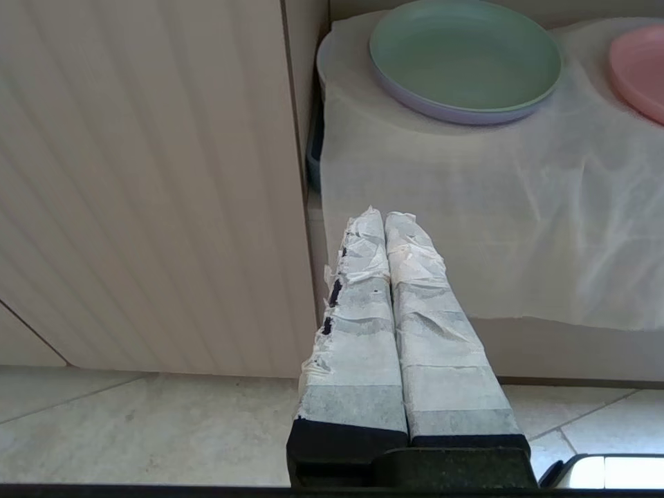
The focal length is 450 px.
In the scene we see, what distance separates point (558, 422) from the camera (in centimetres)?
71.1

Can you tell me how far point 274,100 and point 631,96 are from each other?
0.346 metres

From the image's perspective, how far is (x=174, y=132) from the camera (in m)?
0.359

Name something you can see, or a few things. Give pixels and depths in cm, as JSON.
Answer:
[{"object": "floor tiles", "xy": [109, 429], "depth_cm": 73.9}]

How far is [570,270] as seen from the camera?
0.465 metres

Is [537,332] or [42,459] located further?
[42,459]

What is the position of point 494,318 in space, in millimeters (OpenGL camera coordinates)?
(214, -92, -590)

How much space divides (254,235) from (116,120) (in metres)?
0.157

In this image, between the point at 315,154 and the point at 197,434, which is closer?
the point at 315,154

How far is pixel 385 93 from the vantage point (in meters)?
0.444

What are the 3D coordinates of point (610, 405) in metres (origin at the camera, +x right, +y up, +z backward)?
(0.460, -0.259, -0.724)

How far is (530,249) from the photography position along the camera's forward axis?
451 mm

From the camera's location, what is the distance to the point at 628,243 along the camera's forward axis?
0.442m

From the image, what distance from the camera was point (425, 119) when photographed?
42.6 cm

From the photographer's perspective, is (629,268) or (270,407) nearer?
(629,268)

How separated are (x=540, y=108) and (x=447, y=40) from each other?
14.1cm

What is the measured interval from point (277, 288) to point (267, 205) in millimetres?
135

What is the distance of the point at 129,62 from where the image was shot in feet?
1.035
